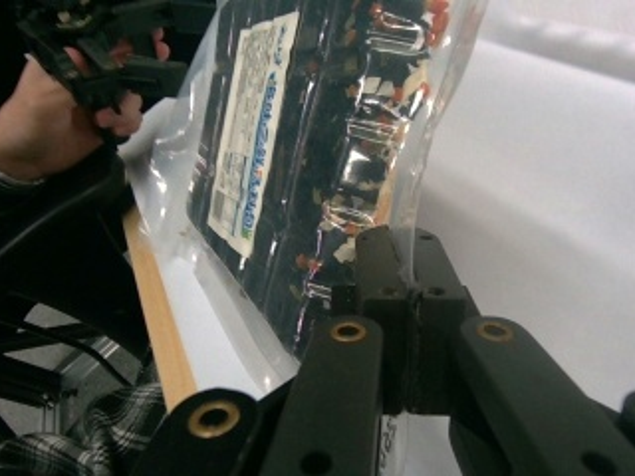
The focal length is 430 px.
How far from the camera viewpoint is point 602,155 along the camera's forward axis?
17.8 centimetres

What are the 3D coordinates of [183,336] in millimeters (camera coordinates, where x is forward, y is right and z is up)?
(253, -75, -56)

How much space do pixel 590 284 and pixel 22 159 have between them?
40.5 cm

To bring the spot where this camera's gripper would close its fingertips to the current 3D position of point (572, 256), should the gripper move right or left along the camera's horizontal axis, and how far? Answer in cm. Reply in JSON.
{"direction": "right", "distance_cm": 8.2}

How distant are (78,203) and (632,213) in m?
0.393

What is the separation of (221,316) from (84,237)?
9.28 inches

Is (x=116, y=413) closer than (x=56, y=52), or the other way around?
(x=56, y=52)

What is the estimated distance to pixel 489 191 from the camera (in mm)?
200

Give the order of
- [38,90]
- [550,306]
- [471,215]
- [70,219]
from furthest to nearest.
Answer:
[70,219] → [38,90] → [471,215] → [550,306]

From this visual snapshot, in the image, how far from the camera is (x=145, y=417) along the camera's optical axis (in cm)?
32.5

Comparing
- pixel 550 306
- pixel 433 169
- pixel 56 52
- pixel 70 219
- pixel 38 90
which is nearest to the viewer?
pixel 550 306

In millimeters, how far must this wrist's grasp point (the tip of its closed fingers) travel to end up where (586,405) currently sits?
64

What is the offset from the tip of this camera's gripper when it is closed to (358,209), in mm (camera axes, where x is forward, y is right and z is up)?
(20, -6, 15)

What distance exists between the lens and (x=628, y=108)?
0.184 m

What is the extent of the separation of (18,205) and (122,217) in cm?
8.0

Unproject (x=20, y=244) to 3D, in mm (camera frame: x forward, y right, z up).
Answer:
(385, -248, -6)

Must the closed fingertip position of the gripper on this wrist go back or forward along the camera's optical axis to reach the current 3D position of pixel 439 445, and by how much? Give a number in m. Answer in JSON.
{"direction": "forward", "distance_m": 0.041}

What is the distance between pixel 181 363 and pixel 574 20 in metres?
0.303

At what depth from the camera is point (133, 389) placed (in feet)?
1.202

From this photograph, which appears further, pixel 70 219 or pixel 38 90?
pixel 70 219

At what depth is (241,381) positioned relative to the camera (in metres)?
0.215

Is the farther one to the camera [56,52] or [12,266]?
[12,266]

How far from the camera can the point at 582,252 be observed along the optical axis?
161mm

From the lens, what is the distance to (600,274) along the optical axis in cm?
15.3

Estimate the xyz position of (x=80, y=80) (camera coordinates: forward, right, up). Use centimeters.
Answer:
(28.2, -14.7, 9.9)

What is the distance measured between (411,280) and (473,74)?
211 millimetres

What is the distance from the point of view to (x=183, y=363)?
0.262 meters
